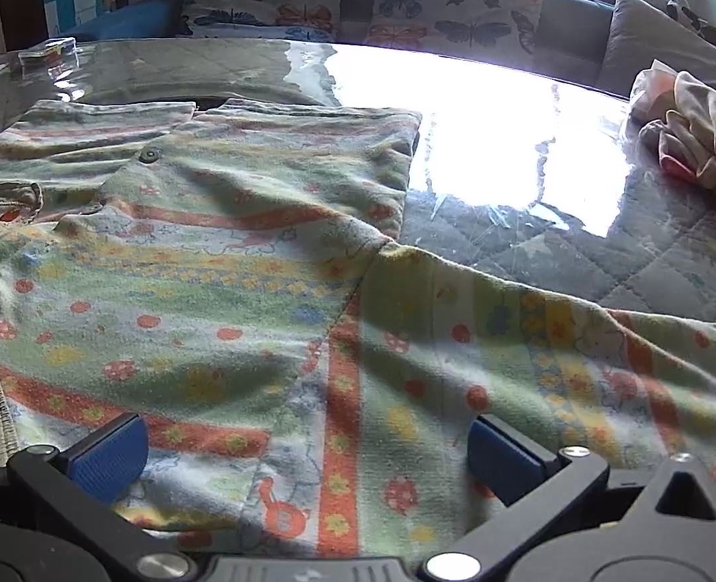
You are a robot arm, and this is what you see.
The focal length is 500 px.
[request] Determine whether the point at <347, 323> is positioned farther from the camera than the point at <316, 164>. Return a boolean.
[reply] false
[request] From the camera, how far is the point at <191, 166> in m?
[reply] 0.289 m
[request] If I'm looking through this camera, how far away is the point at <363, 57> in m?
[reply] 0.506 m
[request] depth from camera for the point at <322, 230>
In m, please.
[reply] 0.227 m
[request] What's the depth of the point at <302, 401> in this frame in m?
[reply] 0.159 m
